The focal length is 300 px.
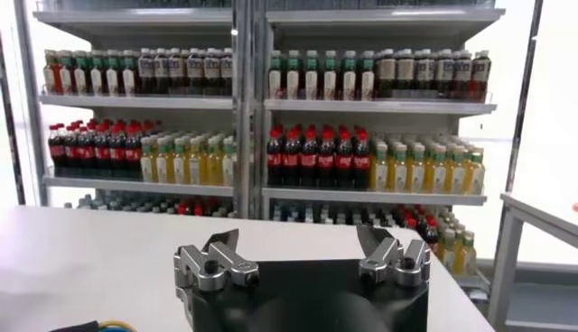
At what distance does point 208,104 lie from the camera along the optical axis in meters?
1.187

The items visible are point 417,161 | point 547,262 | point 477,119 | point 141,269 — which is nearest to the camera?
point 141,269

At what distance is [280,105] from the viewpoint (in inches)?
45.91

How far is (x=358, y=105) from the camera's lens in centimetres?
113.8

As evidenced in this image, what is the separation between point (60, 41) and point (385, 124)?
2045mm

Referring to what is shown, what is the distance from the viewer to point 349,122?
146.0cm

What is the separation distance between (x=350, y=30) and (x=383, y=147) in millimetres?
524

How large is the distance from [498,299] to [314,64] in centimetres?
107.6

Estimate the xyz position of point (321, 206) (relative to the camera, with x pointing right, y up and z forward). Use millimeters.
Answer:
(140, -183, 1404)

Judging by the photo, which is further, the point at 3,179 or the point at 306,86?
the point at 3,179

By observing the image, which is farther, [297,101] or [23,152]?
[23,152]

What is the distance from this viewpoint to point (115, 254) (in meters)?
0.523

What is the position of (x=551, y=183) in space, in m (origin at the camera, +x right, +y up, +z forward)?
(1.408, -0.088, 1.592)

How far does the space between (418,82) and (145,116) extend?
1.316 m

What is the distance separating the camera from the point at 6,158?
202.7 centimetres

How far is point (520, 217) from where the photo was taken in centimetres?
90.4

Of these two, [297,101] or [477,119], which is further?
[477,119]

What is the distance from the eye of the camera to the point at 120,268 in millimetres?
477

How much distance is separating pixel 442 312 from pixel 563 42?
1.727m

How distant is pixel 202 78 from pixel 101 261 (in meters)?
0.908

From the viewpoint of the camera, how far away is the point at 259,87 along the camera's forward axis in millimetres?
1153

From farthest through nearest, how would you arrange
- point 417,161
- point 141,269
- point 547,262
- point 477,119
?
point 547,262 → point 477,119 → point 417,161 → point 141,269

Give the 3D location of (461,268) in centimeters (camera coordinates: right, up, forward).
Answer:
(67.6, -40.2, 116.9)
